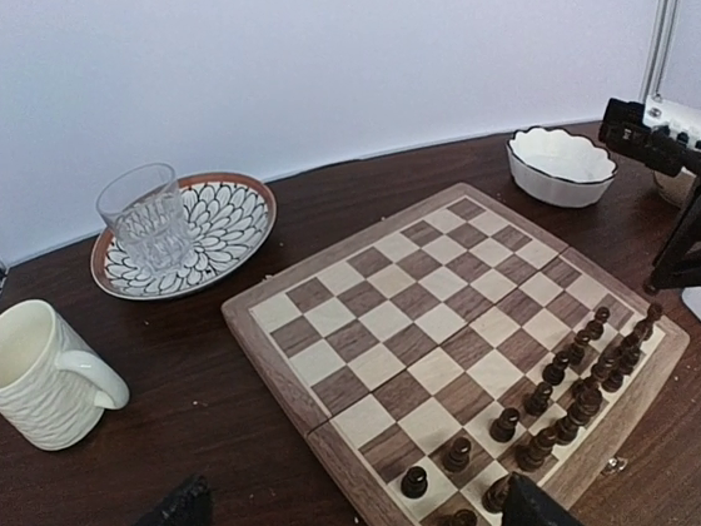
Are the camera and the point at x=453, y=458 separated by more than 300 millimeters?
no

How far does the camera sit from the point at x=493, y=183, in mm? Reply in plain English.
The camera is separated from the point at x=493, y=183 by 491 millimeters.

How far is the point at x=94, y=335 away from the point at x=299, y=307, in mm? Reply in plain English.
The point at x=94, y=335 and the point at x=299, y=307 are 216 millimeters apart.

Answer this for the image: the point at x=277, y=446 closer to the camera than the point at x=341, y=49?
yes

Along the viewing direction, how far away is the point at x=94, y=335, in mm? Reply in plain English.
From where the picture was taken, the point at x=94, y=335 is about 359 millimeters away.

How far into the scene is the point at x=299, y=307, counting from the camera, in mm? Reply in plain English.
The point at x=299, y=307 sits 334 millimeters from the camera.

